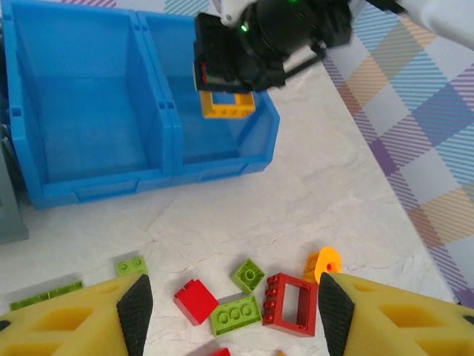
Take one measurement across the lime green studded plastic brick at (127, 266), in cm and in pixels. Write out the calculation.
Real size ≈ 3.2 cm
Opposite edges: (116, 267), (145, 265)
Size in the image = √((145 − 116)² + (267 − 265)²) = 29 px
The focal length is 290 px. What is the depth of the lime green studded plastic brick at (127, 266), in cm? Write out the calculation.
Depth = focal length × real size ÷ size in the image = 290 × 3.2 ÷ 29 = 32.0 cm
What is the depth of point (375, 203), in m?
0.546
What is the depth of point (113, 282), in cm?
8.2
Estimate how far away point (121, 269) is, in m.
0.324
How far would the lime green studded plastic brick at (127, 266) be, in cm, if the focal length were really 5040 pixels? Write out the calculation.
Depth = focal length × real size ÷ size in the image = 5040 × 3.2 ÷ 29 = 556.1 cm
